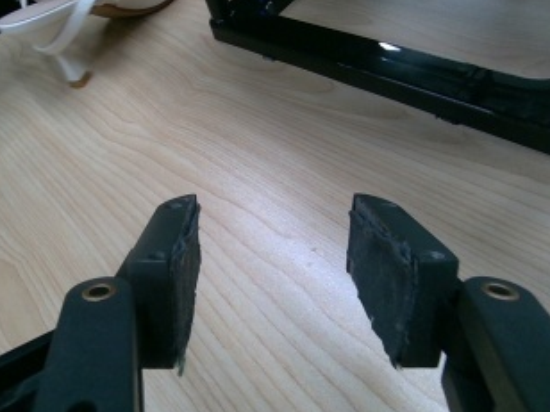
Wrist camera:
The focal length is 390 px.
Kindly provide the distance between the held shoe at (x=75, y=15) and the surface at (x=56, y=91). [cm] 7.3
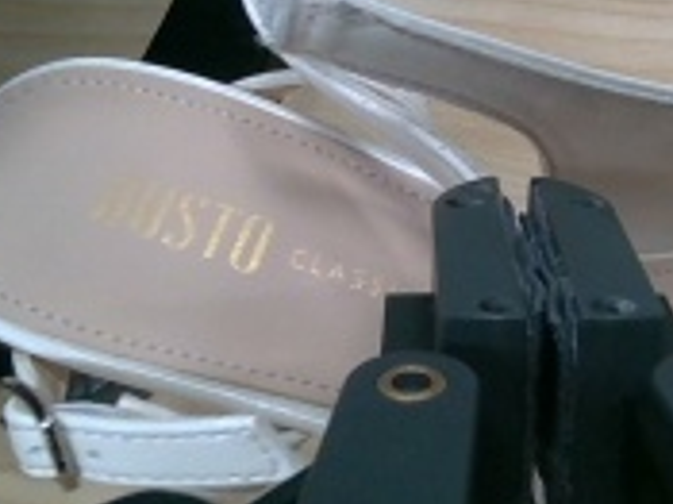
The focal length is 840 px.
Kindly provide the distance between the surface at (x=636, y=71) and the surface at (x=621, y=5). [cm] 2.1
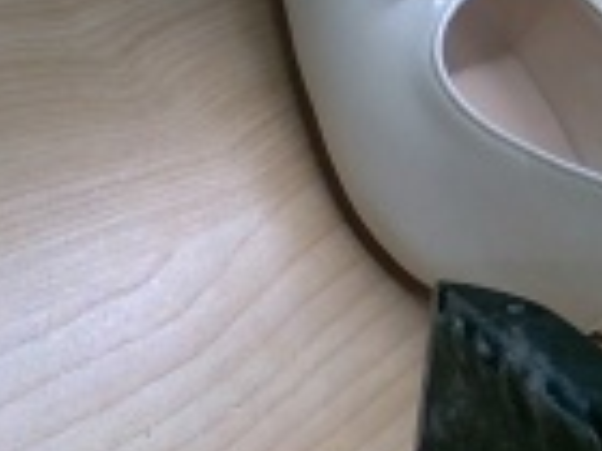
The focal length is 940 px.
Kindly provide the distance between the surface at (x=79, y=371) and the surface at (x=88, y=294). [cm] 1.7
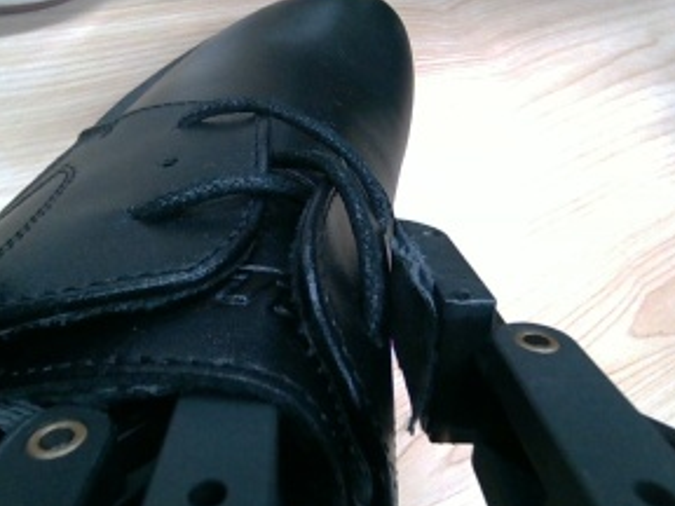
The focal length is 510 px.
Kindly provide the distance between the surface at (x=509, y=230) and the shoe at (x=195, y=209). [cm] 17.1
